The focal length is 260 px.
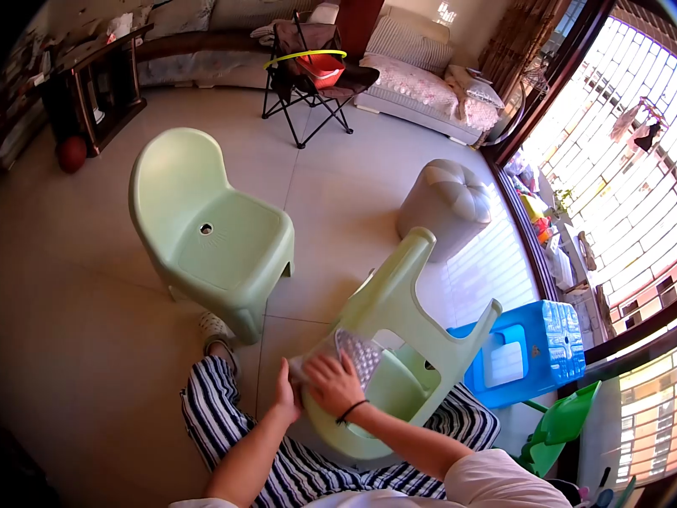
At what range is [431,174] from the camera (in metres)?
0.954

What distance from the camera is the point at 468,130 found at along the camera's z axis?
68.45 inches

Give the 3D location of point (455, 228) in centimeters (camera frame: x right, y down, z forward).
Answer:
(43.9, -9.4, 90.2)

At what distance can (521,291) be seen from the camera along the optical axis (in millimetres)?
2250

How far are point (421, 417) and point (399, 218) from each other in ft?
2.789

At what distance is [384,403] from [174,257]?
658 millimetres

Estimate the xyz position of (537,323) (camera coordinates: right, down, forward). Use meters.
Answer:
(0.586, 0.210, 0.583)

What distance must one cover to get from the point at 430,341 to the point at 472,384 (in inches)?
16.92

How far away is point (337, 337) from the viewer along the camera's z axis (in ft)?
1.695

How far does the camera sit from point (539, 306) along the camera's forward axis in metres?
0.605

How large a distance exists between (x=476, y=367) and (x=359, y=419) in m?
0.607

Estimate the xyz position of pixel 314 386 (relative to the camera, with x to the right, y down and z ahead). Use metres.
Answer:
(-0.048, 0.249, 0.444)

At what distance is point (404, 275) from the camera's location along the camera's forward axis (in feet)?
1.965

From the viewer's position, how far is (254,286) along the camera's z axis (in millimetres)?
608

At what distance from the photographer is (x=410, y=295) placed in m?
0.571

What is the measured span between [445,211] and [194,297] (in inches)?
33.97

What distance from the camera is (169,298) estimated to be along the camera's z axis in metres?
0.803
